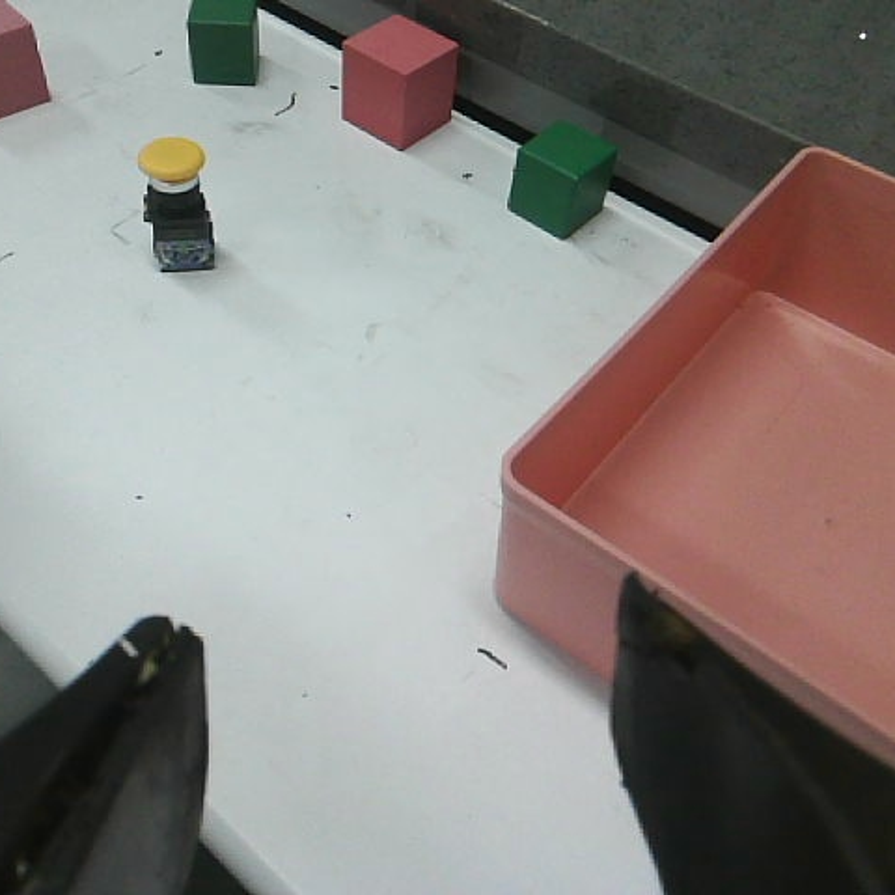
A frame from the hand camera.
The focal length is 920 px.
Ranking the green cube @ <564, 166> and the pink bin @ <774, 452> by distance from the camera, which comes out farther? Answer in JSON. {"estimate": "green cube"}
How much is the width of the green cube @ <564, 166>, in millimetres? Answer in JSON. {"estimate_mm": 67}
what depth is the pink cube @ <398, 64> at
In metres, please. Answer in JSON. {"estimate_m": 0.633}
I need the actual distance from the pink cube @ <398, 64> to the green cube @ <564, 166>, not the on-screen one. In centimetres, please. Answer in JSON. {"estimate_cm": 14.1}
